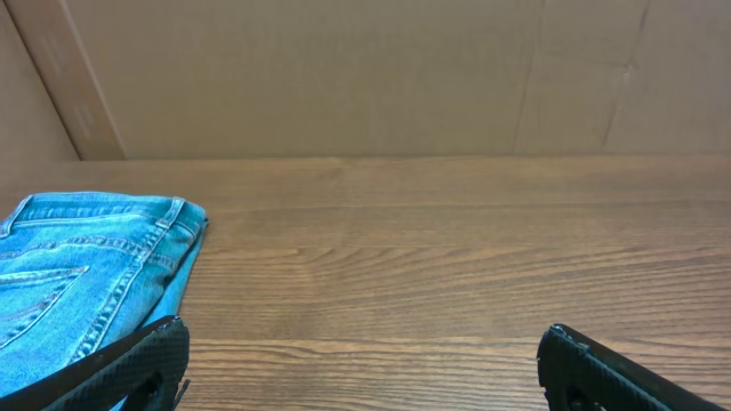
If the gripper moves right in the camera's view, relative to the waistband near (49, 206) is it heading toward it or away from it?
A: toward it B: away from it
B: away from it

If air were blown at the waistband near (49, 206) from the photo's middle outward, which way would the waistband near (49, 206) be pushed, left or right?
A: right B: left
B: left

